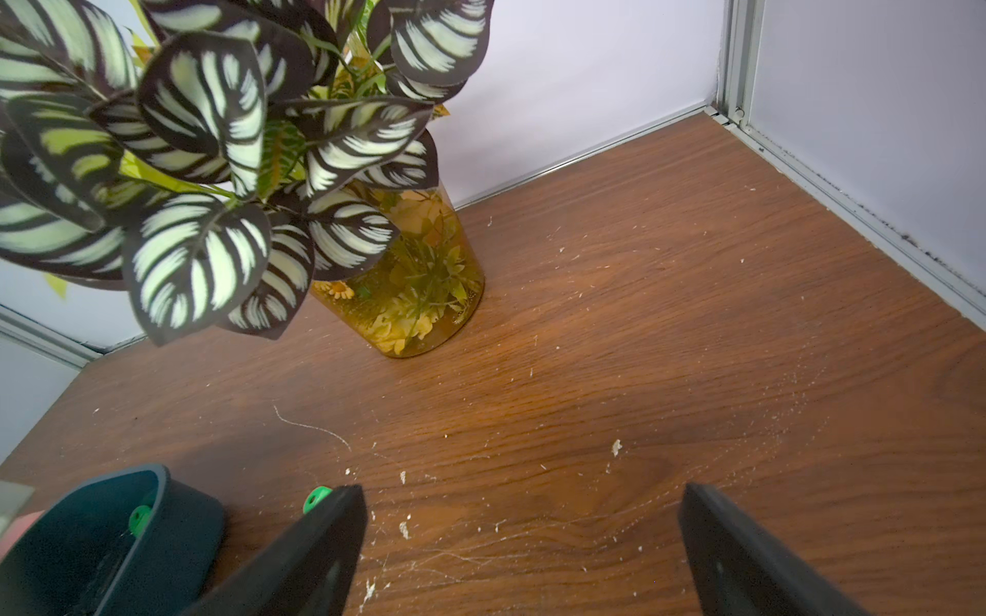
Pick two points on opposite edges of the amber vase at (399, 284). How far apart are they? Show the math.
True size ~ 16.0 cm
Edges: (373, 345), (441, 187)
Size in the image = sqrt((441 - 373)**2 + (345 - 187)**2) = 172 px
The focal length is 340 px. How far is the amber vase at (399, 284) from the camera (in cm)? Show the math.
Depth = focal length * true size / size in the image = 340 * 16.0 / 172 = 31.6 cm
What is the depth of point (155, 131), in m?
0.132
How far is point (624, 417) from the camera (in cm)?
24.4
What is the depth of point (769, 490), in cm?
19.1
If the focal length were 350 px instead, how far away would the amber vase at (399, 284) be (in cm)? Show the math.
Depth = focal length * true size / size in the image = 350 * 16.0 / 172 = 32.6 cm
